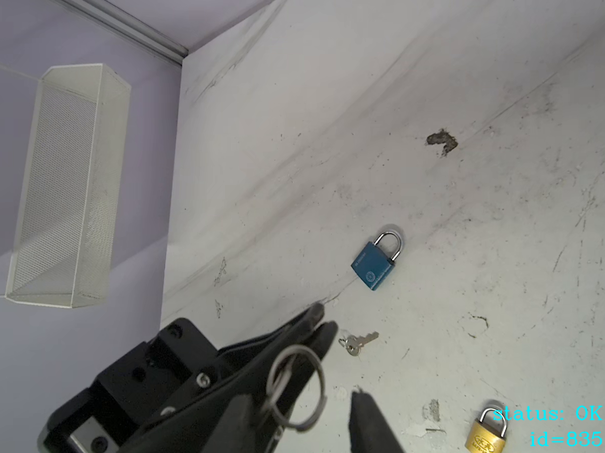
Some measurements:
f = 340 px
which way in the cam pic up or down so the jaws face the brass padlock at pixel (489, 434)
down
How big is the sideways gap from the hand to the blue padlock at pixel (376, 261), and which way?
8.7 cm to the right
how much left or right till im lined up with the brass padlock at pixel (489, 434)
16.1 cm to the right
